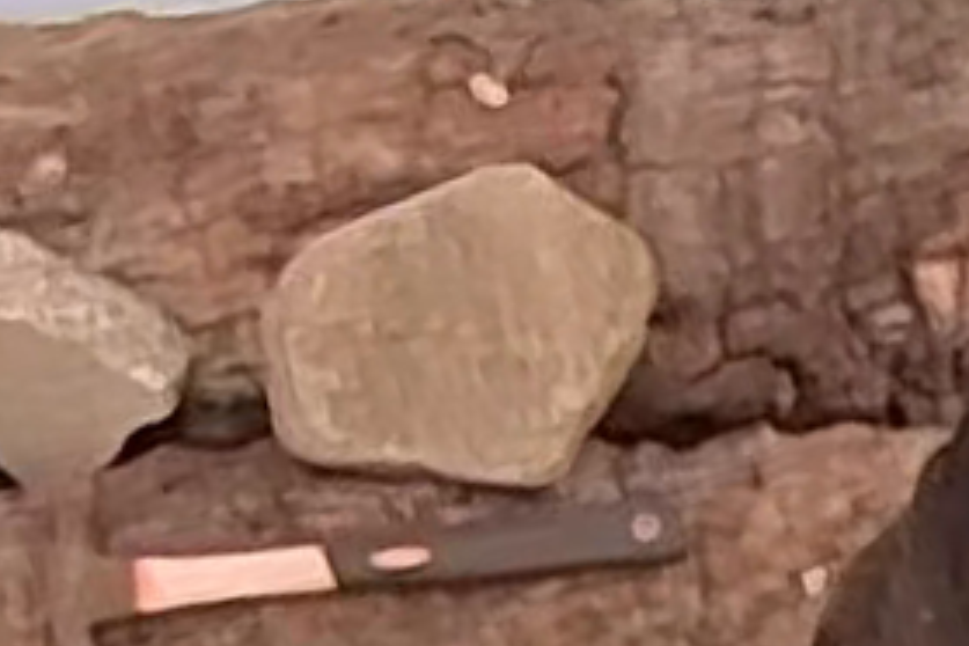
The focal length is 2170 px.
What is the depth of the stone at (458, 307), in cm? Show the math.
Edges: (259, 322), (651, 320)
Actual size ≈ 21.5 cm
Apparent size = √((651 − 259)² + (322 − 320)²) = 392 px
Distance from the camera = focal length × actual size ÷ apparent size = 2170 × 21.5 ÷ 392 = 119.0 cm
